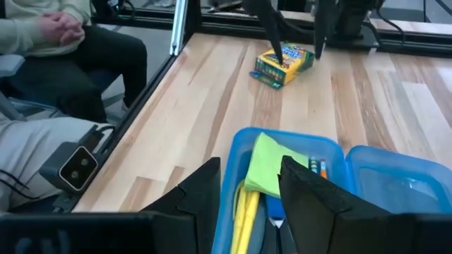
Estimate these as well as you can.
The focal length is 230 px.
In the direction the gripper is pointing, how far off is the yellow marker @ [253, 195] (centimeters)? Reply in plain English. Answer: Along the tool axis, the yellow marker @ [253, 195] sits beyond the tool tip by 13.0 centimetres.
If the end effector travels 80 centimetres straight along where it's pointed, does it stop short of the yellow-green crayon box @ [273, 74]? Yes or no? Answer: no
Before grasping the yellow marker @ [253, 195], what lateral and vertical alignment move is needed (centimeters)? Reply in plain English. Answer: In the plane at right angles to the fingers, the tool must move to align with the yellow marker @ [253, 195] by 1.8 centimetres to the right and 11.3 centimetres down.
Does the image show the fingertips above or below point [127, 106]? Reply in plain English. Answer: The fingertips appear below point [127, 106] in the image.
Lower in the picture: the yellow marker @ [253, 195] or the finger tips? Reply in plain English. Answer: The yellow marker @ [253, 195] is lower in the picture.
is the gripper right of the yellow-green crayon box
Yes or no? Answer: no
